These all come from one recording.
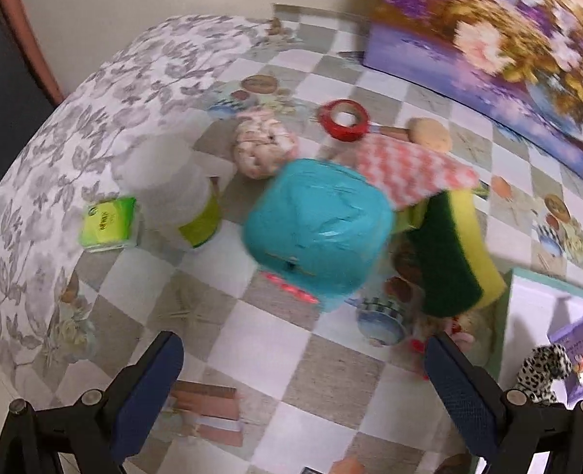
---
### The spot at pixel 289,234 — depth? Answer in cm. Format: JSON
{"answer_cm": 17.4}

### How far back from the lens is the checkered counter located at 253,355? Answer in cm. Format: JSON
{"answer_cm": 22.6}

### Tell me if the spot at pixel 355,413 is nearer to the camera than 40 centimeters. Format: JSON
{"answer": true}

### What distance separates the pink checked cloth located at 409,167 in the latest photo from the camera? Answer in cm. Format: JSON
{"answer_cm": 20.7}

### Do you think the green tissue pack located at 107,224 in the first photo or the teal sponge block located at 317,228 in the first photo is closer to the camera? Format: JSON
{"answer": "teal sponge block"}

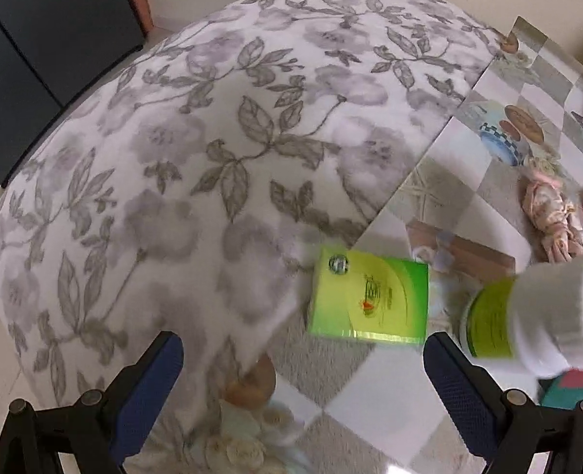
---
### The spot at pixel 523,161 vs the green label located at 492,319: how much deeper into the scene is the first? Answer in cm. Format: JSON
{"answer_cm": 8.0}

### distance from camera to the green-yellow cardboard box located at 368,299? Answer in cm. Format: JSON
{"answer_cm": 14.9}

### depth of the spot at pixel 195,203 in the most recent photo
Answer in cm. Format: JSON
{"answer_cm": 19.8}

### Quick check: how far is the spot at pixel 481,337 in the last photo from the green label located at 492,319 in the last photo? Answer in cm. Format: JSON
{"answer_cm": 1.5}

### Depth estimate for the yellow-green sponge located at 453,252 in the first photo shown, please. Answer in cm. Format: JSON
{"answer_cm": 19.0}

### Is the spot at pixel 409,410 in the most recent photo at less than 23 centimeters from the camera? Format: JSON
{"answer": true}

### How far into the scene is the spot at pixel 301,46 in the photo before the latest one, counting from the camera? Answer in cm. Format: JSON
{"answer_cm": 40.8}

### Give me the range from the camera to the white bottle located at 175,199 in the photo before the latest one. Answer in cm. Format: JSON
{"answer_cm": 19.4}

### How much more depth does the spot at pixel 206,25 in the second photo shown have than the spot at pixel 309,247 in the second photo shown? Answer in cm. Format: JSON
{"answer_cm": 9.8}

